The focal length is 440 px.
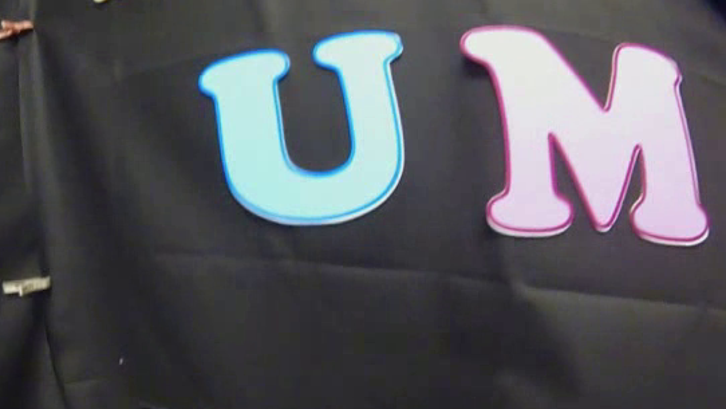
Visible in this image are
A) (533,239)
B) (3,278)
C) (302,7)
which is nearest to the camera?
(533,239)

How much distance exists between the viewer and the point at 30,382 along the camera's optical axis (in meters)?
0.73

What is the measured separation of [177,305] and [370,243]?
15.44 inches

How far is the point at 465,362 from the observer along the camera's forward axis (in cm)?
60.0

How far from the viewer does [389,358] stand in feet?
2.08

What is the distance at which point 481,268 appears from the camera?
0.60 meters

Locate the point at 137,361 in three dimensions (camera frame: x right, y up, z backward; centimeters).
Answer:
(-46.1, -37.5, -77.1)

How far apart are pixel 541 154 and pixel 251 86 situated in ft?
1.49

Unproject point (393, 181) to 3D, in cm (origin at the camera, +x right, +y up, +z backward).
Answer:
(4.4, 3.8, -63.2)

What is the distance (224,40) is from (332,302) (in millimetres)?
529

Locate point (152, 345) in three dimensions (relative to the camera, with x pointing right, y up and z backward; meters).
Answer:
(-0.413, -0.321, -0.757)

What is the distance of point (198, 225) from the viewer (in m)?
0.72

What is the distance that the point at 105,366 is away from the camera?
0.80 metres

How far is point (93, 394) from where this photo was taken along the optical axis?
0.79 m

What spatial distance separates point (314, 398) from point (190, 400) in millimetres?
279

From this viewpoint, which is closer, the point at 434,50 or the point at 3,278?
the point at 434,50

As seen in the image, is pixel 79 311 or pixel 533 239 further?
pixel 79 311

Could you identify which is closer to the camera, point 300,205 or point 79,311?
point 300,205

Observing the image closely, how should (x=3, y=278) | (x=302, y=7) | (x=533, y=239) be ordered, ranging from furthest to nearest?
1. (x=3, y=278)
2. (x=302, y=7)
3. (x=533, y=239)

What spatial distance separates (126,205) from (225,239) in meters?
0.24

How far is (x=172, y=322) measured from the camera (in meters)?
0.74

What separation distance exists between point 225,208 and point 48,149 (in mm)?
497

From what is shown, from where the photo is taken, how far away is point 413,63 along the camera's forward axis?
0.61m
